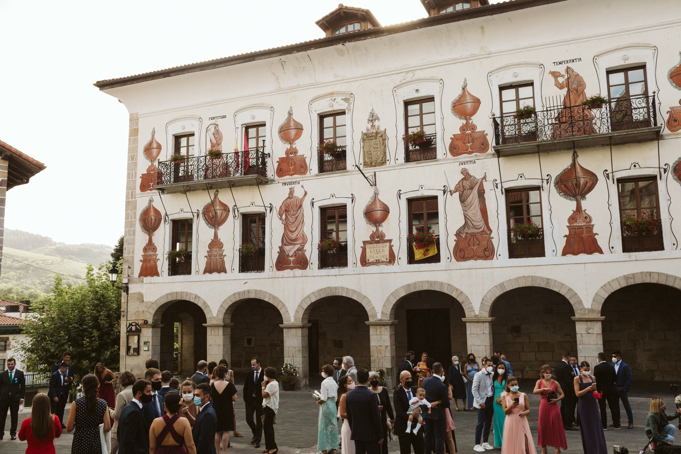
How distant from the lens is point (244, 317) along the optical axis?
23000 millimetres

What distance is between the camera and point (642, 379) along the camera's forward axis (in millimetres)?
17500

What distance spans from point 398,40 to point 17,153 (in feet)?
38.0

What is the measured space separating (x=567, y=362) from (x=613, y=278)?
5183mm

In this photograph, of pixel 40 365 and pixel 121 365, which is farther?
pixel 40 365

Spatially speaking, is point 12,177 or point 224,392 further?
point 12,177

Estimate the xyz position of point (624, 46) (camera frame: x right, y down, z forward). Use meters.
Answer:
(8.08, -5.14, 16.09)

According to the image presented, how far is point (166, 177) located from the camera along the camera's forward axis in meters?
20.8

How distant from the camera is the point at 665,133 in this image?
15375 millimetres

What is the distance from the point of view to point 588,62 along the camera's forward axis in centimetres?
1641

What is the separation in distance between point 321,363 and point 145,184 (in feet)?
31.2

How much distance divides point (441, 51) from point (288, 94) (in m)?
5.46

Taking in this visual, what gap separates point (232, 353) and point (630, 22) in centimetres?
1813

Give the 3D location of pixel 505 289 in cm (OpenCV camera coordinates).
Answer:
(476, 182, 1639)

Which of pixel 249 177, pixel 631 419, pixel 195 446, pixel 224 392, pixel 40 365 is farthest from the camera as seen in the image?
pixel 40 365

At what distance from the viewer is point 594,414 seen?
881cm

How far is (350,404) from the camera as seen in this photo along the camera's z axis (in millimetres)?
7684

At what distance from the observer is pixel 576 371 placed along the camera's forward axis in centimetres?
1135

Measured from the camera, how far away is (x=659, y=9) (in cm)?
1592

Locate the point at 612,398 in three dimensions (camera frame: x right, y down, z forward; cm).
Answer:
(543, 344, 1134)

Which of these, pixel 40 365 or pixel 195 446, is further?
pixel 40 365

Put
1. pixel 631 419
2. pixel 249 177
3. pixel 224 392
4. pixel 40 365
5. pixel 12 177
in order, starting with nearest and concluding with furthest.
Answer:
pixel 224 392
pixel 631 419
pixel 12 177
pixel 249 177
pixel 40 365

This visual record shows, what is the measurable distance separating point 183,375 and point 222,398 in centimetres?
1482
